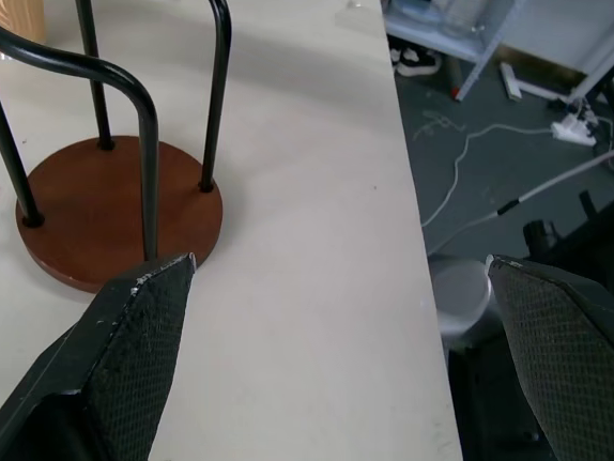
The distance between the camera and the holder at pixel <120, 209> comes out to 221 millimetres.
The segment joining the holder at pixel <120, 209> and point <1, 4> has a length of 139 millimetres.
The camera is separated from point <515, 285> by 91 millimetres.
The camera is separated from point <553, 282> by 78 millimetres.
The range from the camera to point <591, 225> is 436 millimetres.
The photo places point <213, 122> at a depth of 204 millimetres.
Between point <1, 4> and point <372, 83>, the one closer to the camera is point <1, 4>.
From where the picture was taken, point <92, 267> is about 200 millimetres away.
